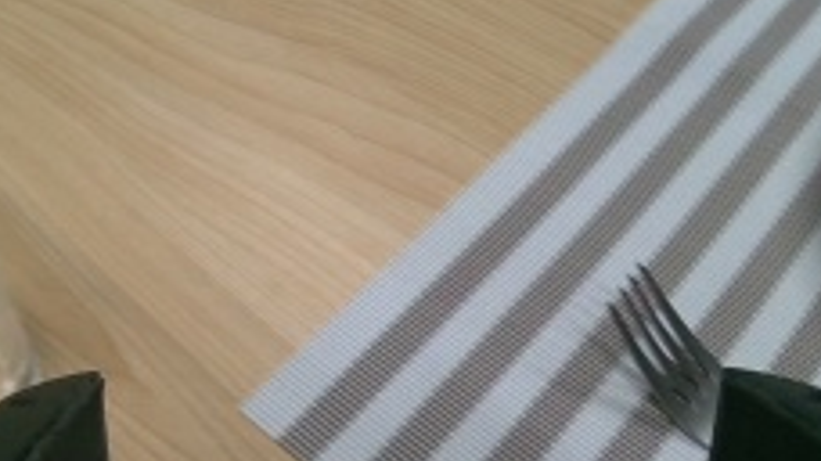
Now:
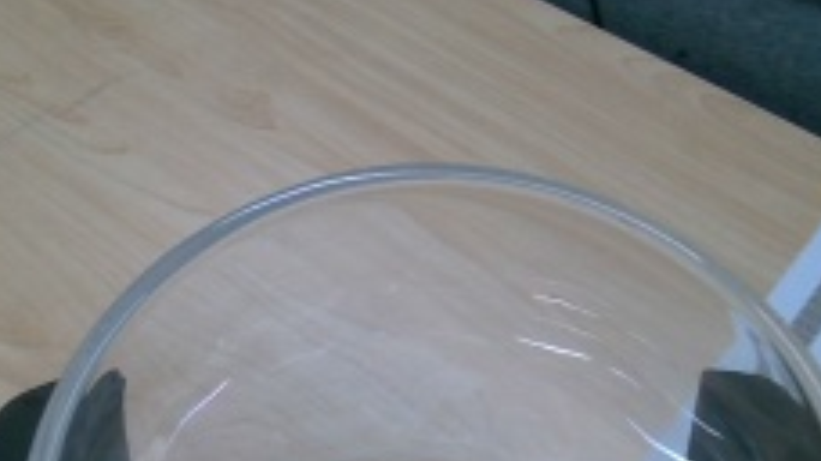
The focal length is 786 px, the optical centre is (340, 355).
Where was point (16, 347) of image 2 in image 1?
out of view
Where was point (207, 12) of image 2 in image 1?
out of view
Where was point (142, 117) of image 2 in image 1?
out of view
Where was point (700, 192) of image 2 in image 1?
out of view
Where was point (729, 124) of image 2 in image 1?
out of view
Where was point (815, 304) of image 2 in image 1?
out of view
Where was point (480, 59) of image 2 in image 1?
out of view
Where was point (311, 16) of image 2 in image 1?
out of view
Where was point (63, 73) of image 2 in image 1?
out of view
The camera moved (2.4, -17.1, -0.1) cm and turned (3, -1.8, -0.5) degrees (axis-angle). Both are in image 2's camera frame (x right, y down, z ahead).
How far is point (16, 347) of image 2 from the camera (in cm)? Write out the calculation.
In image 1: out of view, so can't triangulate
Depth ≈ 34.1 cm
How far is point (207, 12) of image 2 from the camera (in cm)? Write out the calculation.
In image 1: out of view, so can't triangulate
Depth ≈ 45.9 cm
